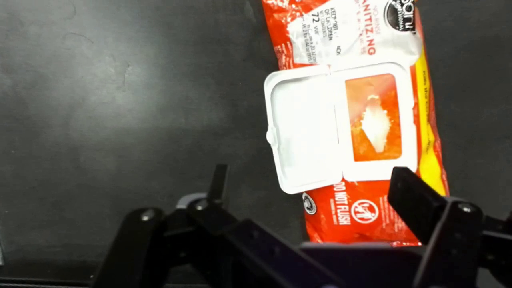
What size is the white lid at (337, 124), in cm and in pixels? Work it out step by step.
Actual span ≈ 12.8 cm
Endpoints: (266, 135), (412, 113)
Span in pixels = sqrt((412 - 266)^2 + (135 - 113)^2) = 148 px
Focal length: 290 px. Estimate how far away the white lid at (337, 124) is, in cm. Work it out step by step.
Depth = focal length * actual span / span in pixels = 290 * 12.8 / 148 = 25.1 cm
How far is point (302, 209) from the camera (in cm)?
33.7
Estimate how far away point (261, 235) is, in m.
0.090
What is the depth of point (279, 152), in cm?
26.3
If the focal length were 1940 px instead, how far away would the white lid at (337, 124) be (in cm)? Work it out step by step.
Depth = focal length * actual span / span in pixels = 1940 * 12.8 / 148 = 167.8 cm
